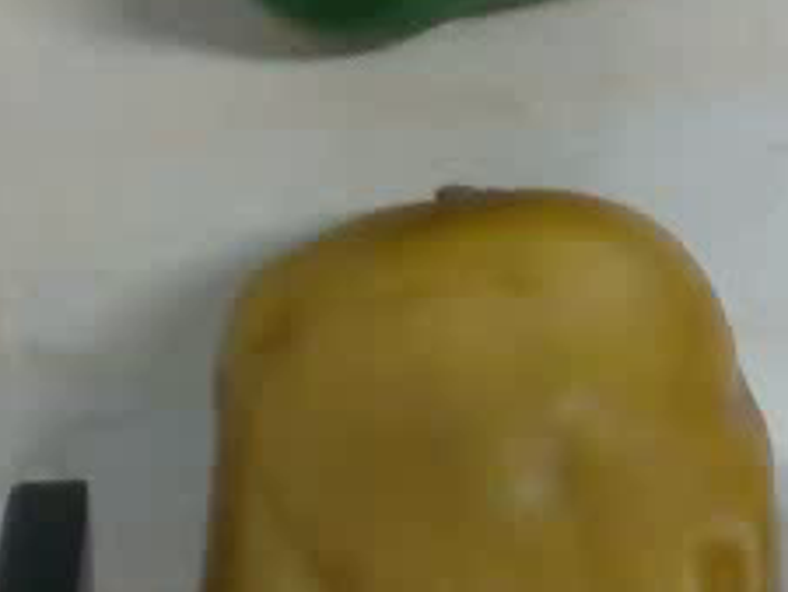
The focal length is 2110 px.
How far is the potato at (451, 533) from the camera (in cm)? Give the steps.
Physical size ~ 4.7 cm
Edges: (211, 519), (777, 554)
Size in the image = sqrt((777 - 211)**2 + (554 - 519)**2) = 567 px
Depth = focal length * physical size / size in the image = 2110 * 4.7 / 567 = 17.5 cm
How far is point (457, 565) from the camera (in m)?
0.172
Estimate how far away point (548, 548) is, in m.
0.172
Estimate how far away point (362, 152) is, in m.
0.218
